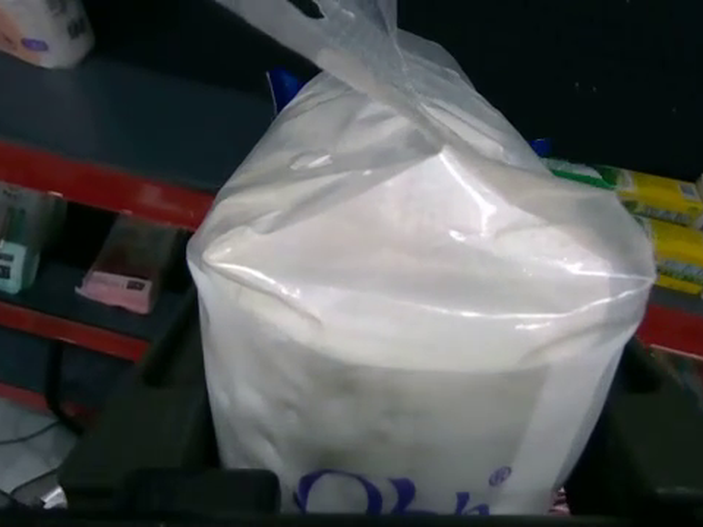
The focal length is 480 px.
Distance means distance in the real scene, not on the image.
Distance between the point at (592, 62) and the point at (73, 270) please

They're about 84.7 cm apart.

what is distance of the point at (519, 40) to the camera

Its depth is about 57.2 cm.

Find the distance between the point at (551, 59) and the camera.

Looks like 58.3 cm.

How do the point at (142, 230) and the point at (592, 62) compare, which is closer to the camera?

It looks like the point at (592, 62) is nearer.

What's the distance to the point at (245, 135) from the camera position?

It's 48.3 cm away.

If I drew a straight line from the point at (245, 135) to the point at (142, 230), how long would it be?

The distance is about 43.8 cm.

